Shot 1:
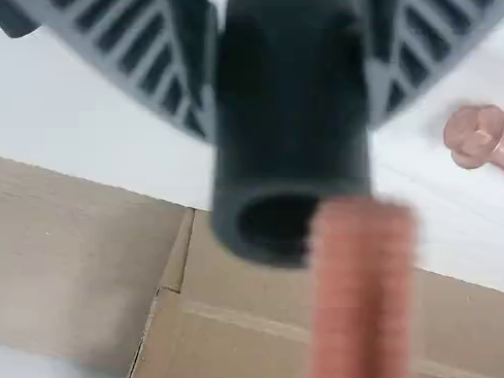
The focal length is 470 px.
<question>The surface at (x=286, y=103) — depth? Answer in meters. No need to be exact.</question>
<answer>Roughly 0.10 metres from the viewpoint.</answer>
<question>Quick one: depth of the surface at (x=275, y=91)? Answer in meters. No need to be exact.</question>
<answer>Roughly 0.11 metres from the viewpoint.</answer>
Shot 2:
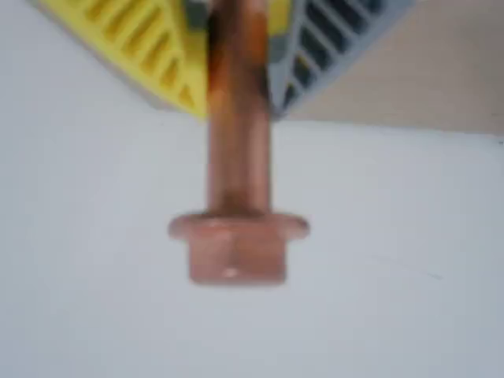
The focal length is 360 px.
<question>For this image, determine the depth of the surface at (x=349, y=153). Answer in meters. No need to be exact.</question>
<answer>Estimated at 0.38 metres.</answer>
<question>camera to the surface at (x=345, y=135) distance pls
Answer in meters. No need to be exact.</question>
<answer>0.38 metres from the camera.</answer>
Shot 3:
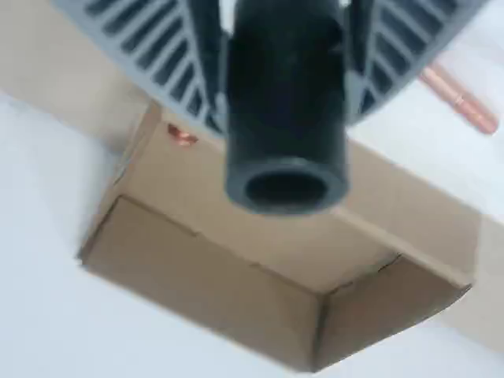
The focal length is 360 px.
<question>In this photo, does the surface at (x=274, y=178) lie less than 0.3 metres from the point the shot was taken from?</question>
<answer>yes</answer>
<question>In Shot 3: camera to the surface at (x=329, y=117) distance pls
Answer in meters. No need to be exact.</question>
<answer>About 0.11 metres.</answer>
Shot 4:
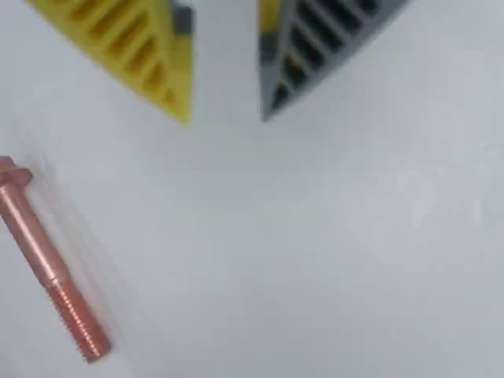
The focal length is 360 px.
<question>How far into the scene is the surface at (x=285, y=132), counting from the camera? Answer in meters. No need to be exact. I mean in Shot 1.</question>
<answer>Looks like 0.10 metres.</answer>
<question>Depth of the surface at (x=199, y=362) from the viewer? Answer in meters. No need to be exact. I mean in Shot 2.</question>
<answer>It's about 0.40 metres away.</answer>
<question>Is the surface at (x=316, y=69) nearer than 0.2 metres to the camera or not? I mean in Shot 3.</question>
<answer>yes</answer>
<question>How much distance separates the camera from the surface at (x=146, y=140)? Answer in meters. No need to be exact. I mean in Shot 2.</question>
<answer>Depth: 0.37 metres.</answer>
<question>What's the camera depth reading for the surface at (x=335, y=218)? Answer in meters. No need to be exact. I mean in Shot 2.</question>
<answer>0.39 metres or so.</answer>
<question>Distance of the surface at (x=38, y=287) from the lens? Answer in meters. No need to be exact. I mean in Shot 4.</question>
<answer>0.16 metres from the camera.</answer>
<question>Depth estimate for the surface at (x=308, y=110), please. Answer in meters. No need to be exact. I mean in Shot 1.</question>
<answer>Estimated at 0.10 metres.</answer>
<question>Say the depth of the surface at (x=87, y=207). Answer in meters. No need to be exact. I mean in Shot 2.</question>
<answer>It's roughly 0.39 metres from the lens.</answer>
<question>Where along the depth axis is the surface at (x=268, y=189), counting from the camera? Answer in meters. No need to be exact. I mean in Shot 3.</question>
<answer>About 0.12 metres.</answer>
